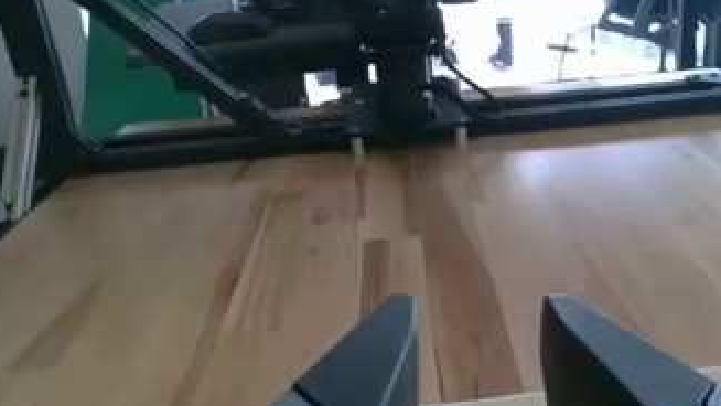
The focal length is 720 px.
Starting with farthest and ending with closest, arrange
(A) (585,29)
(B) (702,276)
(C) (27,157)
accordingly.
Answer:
(A) (585,29) → (C) (27,157) → (B) (702,276)

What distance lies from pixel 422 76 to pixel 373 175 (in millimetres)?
126

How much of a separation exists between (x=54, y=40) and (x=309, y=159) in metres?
0.282

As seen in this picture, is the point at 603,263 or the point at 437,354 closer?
the point at 437,354

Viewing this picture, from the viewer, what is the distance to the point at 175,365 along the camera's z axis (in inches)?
16.81

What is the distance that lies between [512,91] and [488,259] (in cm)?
39.4

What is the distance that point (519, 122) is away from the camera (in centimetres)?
75.0

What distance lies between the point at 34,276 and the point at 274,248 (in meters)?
0.182

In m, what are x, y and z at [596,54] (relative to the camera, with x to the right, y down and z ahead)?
(1.167, -0.734, 3.419)

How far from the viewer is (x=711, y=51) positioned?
2.944 m

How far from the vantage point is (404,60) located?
0.721m

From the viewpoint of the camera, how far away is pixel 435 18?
691 mm

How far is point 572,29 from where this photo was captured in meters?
3.396

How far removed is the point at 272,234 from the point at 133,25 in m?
0.292

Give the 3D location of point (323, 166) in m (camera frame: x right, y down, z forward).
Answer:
(-0.035, -0.036, 0.717)

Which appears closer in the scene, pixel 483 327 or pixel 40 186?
pixel 483 327

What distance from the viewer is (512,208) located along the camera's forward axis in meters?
0.573

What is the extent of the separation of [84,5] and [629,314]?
58.7cm

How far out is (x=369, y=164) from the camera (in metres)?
0.708

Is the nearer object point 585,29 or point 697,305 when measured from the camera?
point 697,305

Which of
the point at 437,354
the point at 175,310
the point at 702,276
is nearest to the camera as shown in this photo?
the point at 437,354

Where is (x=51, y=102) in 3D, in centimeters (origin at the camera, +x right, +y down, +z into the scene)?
(-31.2, -10.2, 74.9)

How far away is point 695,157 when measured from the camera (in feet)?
2.050
